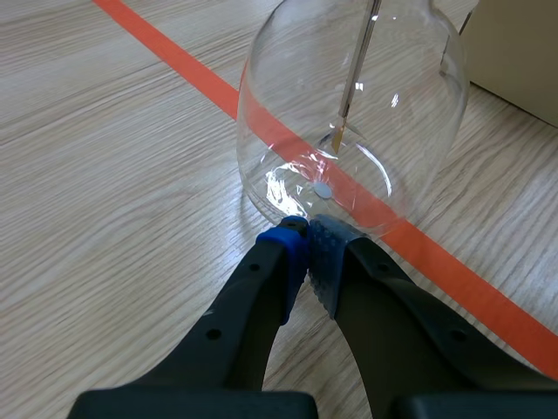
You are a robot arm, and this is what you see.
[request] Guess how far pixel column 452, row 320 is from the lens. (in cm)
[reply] 7.0
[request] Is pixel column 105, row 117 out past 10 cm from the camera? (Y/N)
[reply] Y.
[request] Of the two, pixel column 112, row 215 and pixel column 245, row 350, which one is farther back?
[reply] pixel column 112, row 215
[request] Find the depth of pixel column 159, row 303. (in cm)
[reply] 14.9
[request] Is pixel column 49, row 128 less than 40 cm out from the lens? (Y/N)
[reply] Y.
